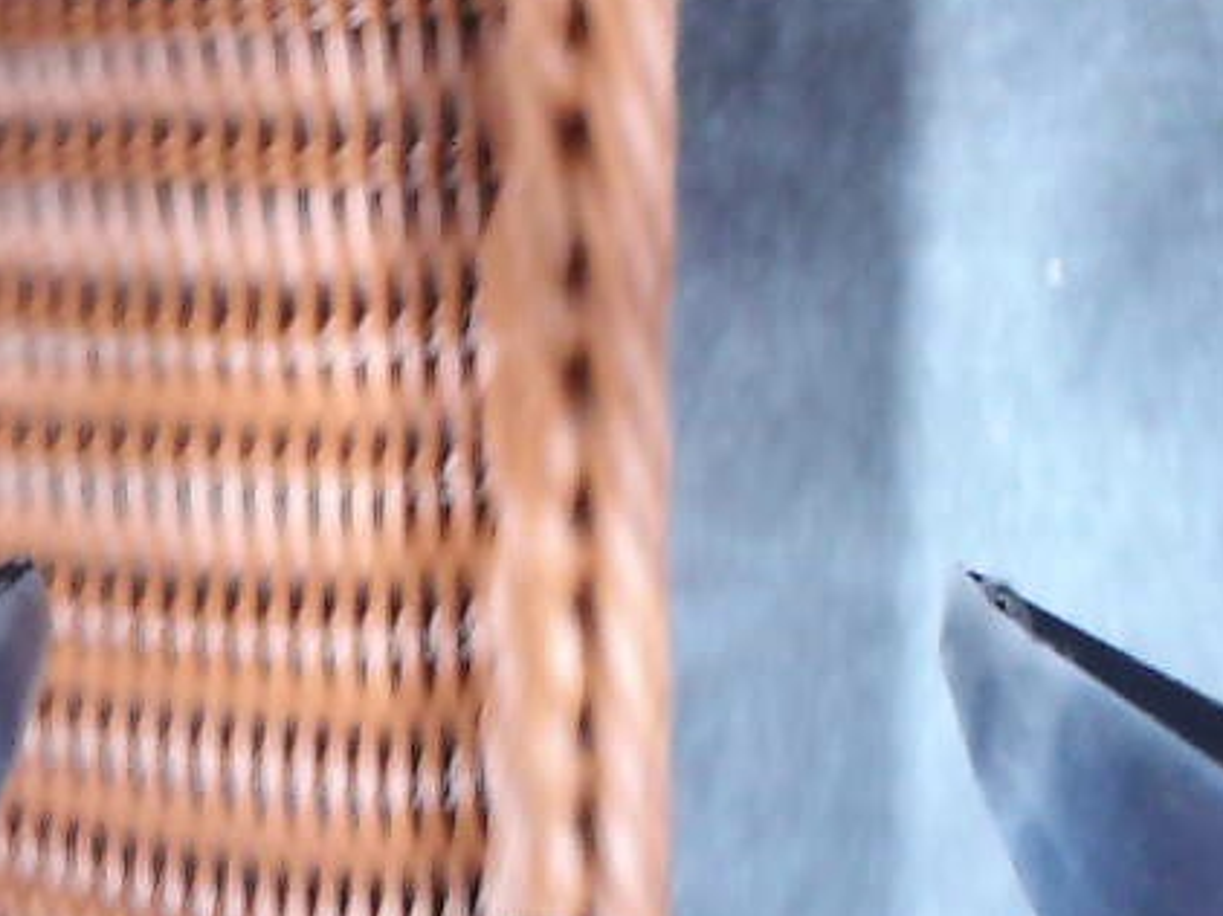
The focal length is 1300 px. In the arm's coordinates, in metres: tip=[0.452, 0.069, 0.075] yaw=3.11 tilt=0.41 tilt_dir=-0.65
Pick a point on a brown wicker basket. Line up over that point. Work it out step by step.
Brown wicker basket: at (128, 62)
Where the gripper would land: (638, 488)
Error right in the image ≈ -0.072 m
Error up in the image ≈ 0.057 m
Image right, in the arm's axes = (cos(yaw), sin(yaw)) = (cos(3.11), sin(3.11)) = (-1.000, 0.032)
Image up, in the arm's axes = (-sin(yaw), cos(yaw)) = (-0.032, -1.000)
Move = error right * image right + error up * image up = -0.072 * (-1.000, 0.032) + 0.057 * (-0.032, -1.000) = (0.070, -0.059) m
New position = tip + move = (0.452, 0.069) + (0.070, -0.059) = (0.522, 0.010) m
Distance to move = sqrt(0.070^2 + (-0.059)^2) = 0.092 m
Already lined up (within 0.02 m)? 0.092 >= 0.02, so no
